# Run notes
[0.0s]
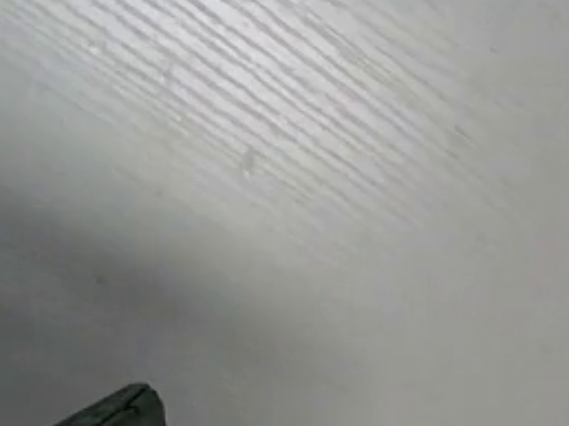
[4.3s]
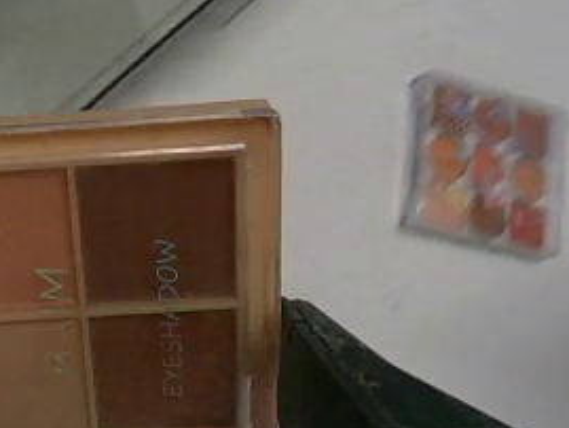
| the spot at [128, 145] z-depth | 4.9 in |
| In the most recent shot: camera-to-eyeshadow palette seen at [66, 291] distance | 5.1 in |
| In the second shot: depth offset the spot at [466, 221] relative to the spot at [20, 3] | 2.8 in |
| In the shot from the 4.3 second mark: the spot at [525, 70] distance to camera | 15.6 in |
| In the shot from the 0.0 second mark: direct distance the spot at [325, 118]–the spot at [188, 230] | 2.0 in |
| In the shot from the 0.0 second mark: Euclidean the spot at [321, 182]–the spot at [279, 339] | 1.9 in |
